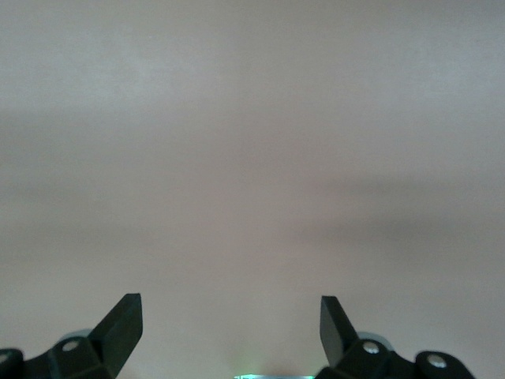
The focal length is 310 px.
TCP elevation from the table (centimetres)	40
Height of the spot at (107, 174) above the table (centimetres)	0
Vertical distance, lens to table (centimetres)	55
